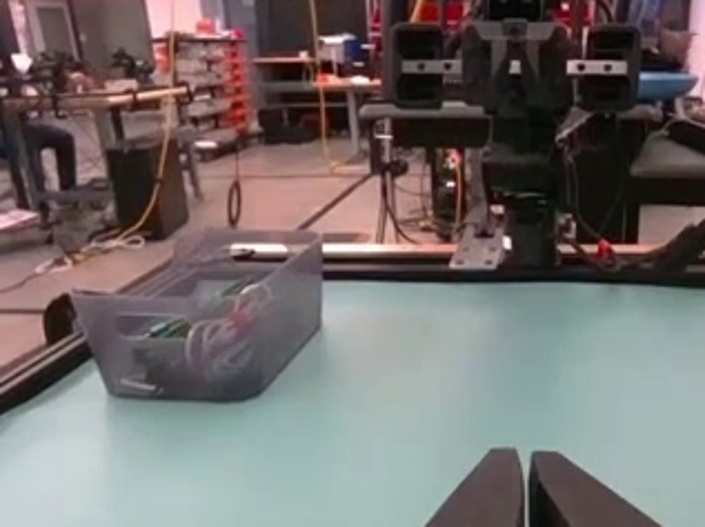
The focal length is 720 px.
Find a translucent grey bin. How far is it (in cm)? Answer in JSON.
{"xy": [201, 339], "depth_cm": 54.4}
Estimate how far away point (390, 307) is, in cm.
74.3
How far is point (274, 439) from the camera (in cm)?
50.5
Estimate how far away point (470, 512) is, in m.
0.082
